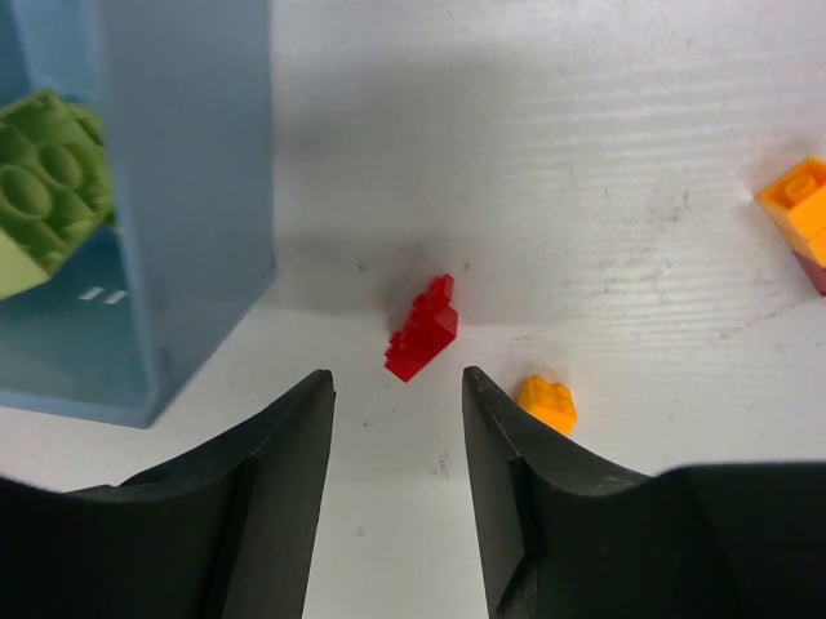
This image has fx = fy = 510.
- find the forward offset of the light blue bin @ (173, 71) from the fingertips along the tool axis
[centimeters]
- 1.1 cm
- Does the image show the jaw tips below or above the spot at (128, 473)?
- above
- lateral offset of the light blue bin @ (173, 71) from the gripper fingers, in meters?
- left: 0.038 m
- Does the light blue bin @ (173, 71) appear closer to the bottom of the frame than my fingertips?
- no
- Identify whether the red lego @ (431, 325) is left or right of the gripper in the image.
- right
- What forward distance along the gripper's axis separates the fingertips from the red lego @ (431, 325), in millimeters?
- 15 mm
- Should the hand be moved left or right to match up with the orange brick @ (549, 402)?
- right
